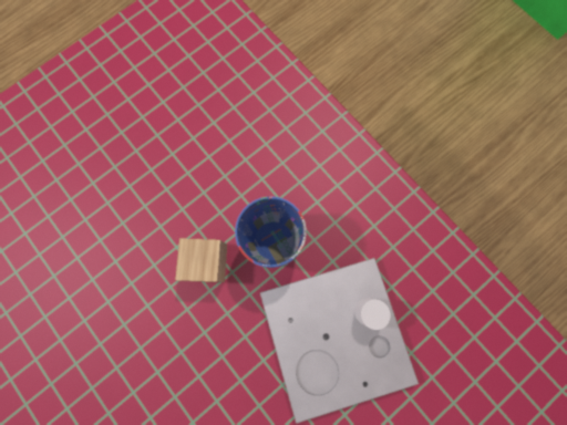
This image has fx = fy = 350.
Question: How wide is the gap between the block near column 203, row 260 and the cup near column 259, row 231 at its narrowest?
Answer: about 0.018 m

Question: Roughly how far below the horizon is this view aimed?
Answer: about 78°

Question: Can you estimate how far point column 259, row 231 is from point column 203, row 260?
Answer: about 0.059 m

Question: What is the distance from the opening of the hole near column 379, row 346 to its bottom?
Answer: about 0.005 m

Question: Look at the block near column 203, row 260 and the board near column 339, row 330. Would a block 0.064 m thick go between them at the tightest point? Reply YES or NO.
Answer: NO

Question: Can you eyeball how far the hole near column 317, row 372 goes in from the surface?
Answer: about 0.003 m

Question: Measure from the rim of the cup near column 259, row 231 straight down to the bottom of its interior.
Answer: about 0.061 m

